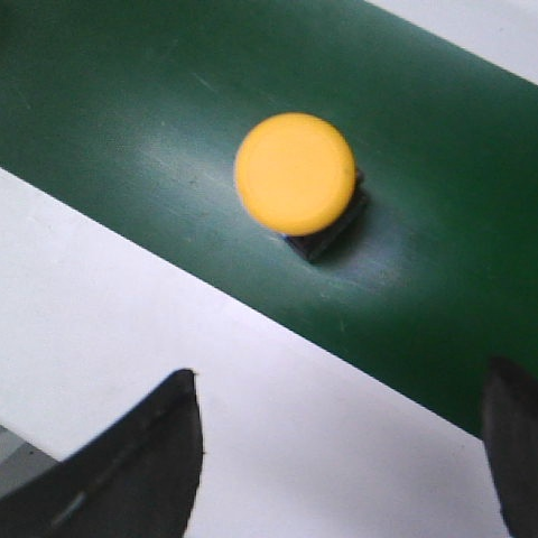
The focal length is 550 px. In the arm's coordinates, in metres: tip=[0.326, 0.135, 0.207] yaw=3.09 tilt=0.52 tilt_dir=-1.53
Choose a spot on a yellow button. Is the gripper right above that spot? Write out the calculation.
Yellow button: at (293, 161)
Going straight down, the gripper lands at: (360, 375)
Gap right in the picture: about -0.015 m
Gap up in the picture: about 0.067 m
Picture right, in the arm's axes = (cos(yaw), sin(yaw)) = (cos(3.09), sin(3.09)) = (-0.999, 0.052)
Picture up, in the arm's axes = (-sin(yaw), cos(yaw)) = (-0.052, -0.999)
Move = gap right * picture right + gap up * picture up = -0.015 * (-0.999, 0.052) + 0.067 * (-0.052, -0.999) = (0.012, -0.068) m
Goal = tip + move = (0.326, 0.135) + (0.012, -0.068) = (0.338, 0.067) m
Length of the move = sqrt(0.012^2 + (-0.068)^2) = 0.069 m
Lined up (within 0.02 m)? 0.069 >= 0.02, so no
